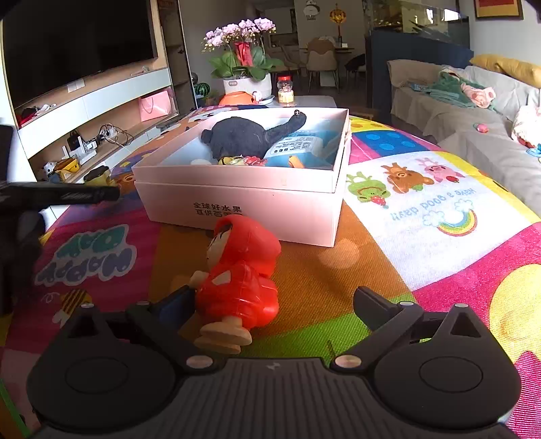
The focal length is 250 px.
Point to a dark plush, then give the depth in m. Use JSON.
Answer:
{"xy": [247, 135], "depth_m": 0.278}

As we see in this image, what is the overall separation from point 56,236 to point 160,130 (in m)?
2.16

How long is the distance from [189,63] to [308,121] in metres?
3.05

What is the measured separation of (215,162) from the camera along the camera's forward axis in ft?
1.05

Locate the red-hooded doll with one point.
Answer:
(242,280)

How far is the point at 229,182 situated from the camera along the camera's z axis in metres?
0.19

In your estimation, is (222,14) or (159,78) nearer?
(159,78)

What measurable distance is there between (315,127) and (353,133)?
123 mm

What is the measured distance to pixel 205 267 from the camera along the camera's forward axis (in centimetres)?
19.7

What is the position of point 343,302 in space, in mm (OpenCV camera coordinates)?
(46, 50, 159)

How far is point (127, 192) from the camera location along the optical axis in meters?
0.32

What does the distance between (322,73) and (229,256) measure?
164.33 inches

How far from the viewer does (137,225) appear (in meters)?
0.26

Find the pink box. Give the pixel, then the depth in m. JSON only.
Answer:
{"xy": [243, 203], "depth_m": 0.196}

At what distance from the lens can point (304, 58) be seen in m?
3.40

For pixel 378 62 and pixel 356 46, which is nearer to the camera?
pixel 378 62

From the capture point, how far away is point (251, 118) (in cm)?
32.6

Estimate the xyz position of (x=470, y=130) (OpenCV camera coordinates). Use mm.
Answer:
(751, -368, 692)

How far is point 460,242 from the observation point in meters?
0.18

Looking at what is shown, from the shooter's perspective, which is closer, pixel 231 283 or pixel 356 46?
pixel 231 283
